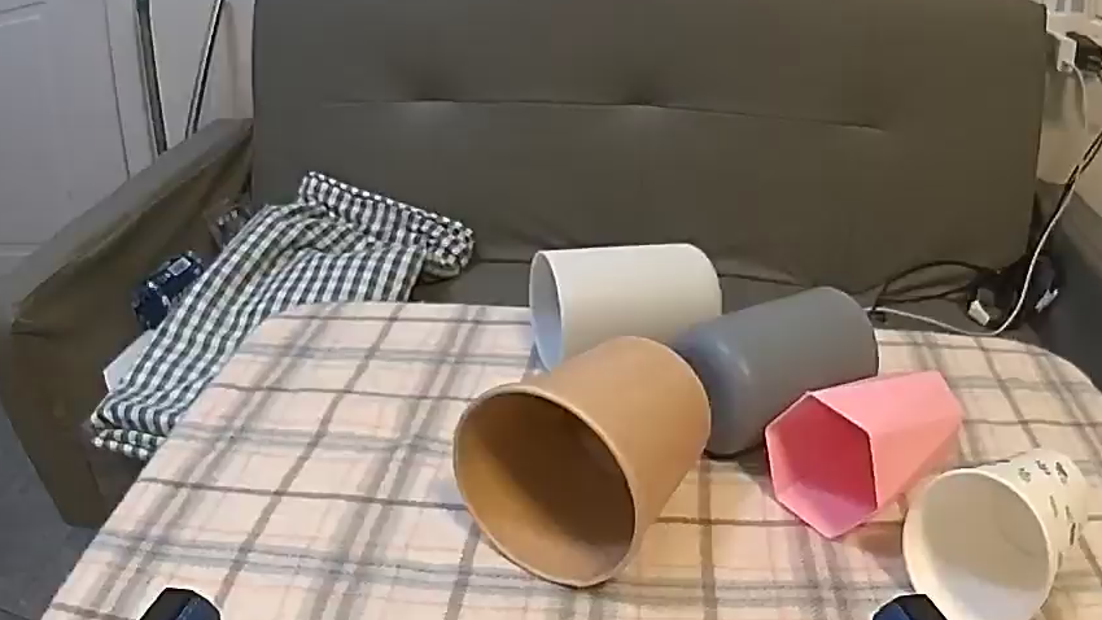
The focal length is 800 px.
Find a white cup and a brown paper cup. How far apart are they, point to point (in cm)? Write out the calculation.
White cup: pixel (993, 529), depth ≈ 28.5 cm
Brown paper cup: pixel (568, 459), depth ≈ 38.3 cm
Offset across the image ≈ 17.3 cm
Depth offset = 38.3 - 28.5 = 9.8 cm
Straight-line distance = sqrt(offset across the image^2 + depth offset^2) = sqrt(17.3^2 + 9.8^2) = 19.9 cm
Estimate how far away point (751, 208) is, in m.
1.039
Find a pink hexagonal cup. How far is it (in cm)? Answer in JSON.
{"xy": [848, 448], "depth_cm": 35.6}
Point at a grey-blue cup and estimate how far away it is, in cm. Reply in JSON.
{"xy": [755, 359], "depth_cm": 37.5}
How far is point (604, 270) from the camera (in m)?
0.446
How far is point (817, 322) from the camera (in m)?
0.397
